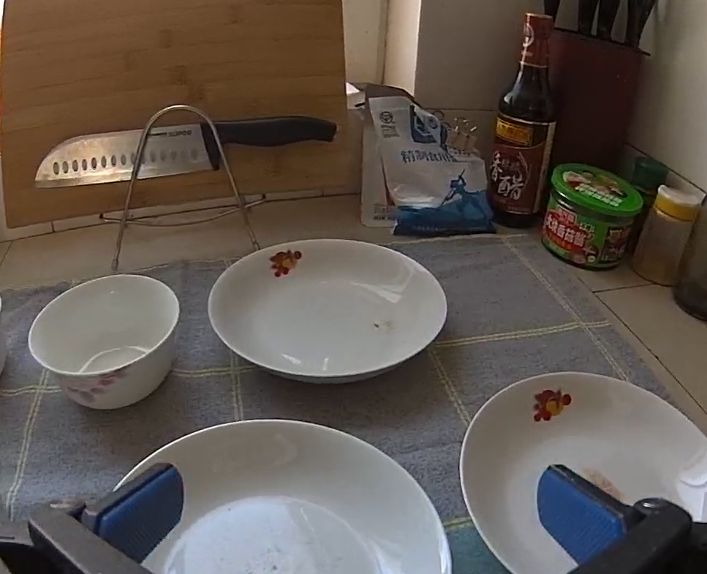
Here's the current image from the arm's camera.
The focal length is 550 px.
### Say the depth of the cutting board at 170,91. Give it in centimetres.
48.8 cm

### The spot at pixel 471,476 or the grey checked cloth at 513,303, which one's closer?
The spot at pixel 471,476

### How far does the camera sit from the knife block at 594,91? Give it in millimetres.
550 mm

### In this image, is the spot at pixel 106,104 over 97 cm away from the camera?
No

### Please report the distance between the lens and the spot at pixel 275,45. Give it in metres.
0.508 m

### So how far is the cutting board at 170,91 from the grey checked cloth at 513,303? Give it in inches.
15.1 in

